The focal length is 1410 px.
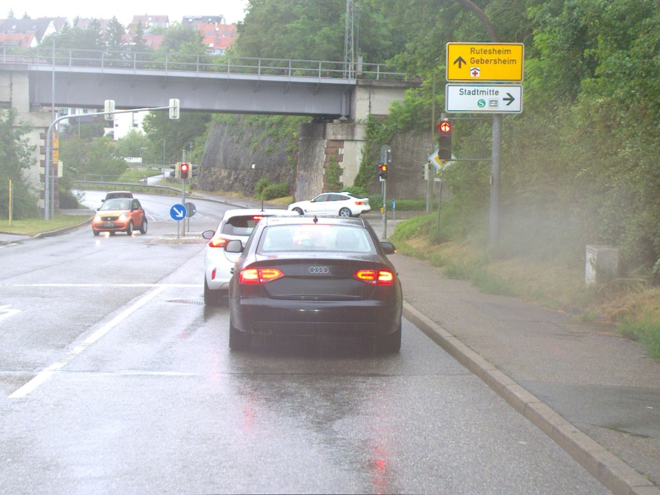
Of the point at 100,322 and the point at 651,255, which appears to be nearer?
the point at 100,322

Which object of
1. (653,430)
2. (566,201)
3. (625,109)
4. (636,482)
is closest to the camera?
(636,482)

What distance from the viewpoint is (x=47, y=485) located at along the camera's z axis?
292 inches

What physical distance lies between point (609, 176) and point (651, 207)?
243cm

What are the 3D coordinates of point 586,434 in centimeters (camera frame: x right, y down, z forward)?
(155, 113, 859)

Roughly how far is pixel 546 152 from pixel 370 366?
15.2m

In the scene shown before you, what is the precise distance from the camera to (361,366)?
13.7 meters

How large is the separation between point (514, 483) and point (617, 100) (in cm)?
1490

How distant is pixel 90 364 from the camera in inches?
499

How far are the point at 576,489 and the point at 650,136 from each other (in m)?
13.1

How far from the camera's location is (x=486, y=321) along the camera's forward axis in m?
16.4

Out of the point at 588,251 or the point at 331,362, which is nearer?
the point at 331,362

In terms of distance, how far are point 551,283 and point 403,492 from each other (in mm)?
15226

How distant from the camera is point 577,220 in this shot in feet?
82.1

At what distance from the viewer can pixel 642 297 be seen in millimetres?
18387

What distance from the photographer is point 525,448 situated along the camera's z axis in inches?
339

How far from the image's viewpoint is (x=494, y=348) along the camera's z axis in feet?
43.4

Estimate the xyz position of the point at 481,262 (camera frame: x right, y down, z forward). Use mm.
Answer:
(3083, 302, 28843)

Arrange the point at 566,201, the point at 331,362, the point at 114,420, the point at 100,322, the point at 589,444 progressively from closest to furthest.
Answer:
the point at 589,444, the point at 114,420, the point at 331,362, the point at 100,322, the point at 566,201

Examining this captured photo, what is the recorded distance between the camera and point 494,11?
134ft

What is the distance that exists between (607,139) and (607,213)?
5.48ft

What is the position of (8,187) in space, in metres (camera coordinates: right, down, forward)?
(-16.33, -3.05, 71.49)

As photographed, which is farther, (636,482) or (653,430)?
(653,430)
